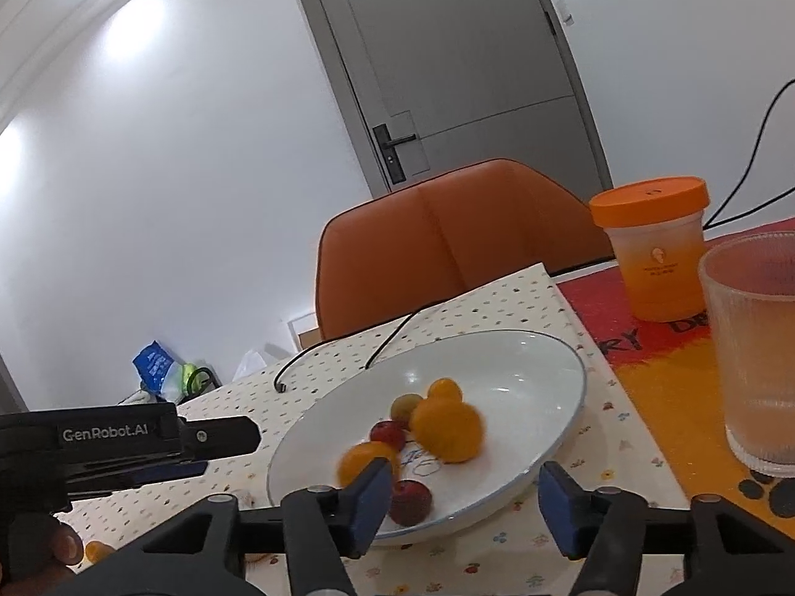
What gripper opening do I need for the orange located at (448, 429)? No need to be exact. about 4 centimetres
